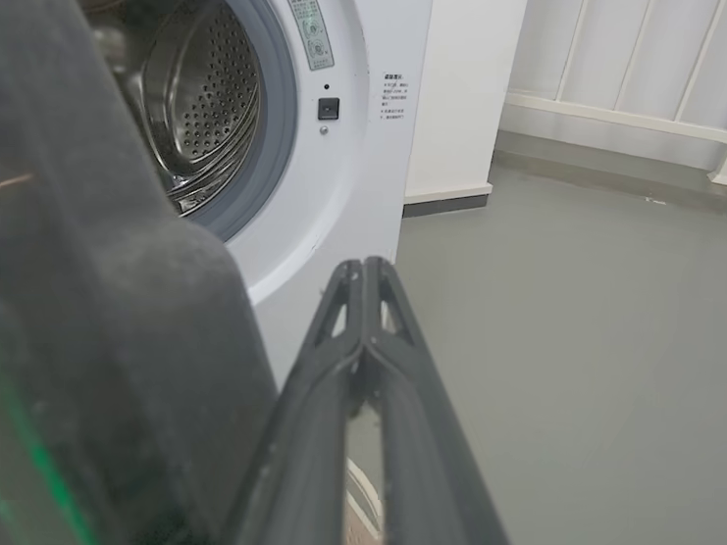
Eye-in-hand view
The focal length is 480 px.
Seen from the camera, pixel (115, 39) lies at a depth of 0.697 meters.
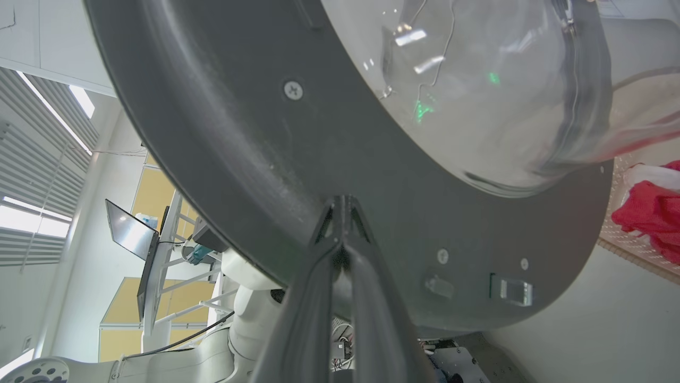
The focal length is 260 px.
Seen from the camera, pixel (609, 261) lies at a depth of 0.439 meters.
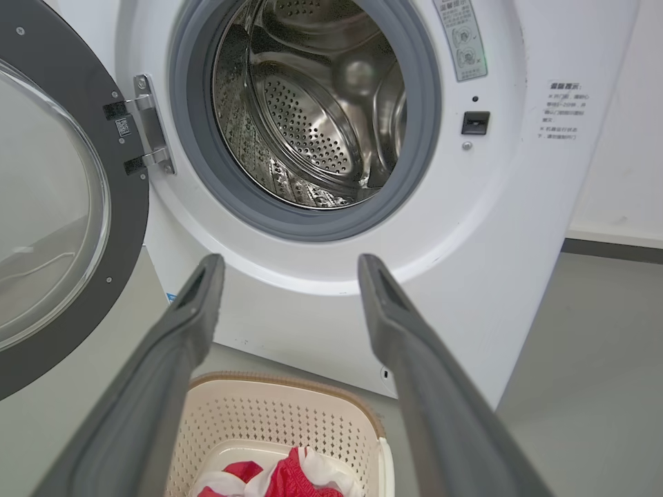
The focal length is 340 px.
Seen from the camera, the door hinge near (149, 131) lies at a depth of 0.454 meters.
